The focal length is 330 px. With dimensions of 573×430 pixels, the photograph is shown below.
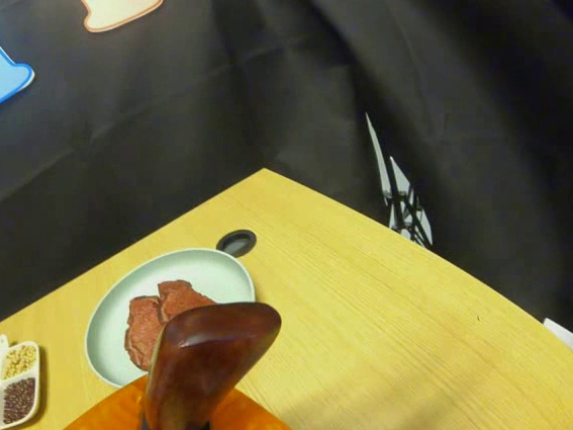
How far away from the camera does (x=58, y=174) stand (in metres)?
0.45

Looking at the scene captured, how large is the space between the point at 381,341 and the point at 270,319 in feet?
0.72

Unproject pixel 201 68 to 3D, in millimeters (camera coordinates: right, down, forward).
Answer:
(-130, -304, 527)

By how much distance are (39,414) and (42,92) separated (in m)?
0.55

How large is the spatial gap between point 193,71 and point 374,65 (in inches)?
13.41

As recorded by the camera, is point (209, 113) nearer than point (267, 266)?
No

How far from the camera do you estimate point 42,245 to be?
46.4 cm

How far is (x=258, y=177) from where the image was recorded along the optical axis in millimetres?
553

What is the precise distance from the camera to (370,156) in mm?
726

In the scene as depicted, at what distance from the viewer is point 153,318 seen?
301 mm

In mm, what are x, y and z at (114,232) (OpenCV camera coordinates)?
(-310, 33, 535)

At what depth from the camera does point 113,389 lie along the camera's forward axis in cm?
25.1

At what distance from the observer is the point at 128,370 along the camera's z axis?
0.26 m

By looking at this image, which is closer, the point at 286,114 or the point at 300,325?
the point at 300,325

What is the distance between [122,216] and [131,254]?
12.4 centimetres

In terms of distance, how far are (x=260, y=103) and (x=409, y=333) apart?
517mm

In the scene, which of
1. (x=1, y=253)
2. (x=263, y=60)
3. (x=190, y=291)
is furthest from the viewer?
(x=263, y=60)

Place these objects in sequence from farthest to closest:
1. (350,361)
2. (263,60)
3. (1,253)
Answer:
(263,60), (1,253), (350,361)

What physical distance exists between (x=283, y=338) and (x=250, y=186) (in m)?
0.32

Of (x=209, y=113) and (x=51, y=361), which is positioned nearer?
(x=51, y=361)

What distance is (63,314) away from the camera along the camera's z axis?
36.1 centimetres

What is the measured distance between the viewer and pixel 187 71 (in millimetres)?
516

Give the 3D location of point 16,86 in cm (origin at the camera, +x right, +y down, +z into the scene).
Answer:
(-41.3, -26.4, 36.4)
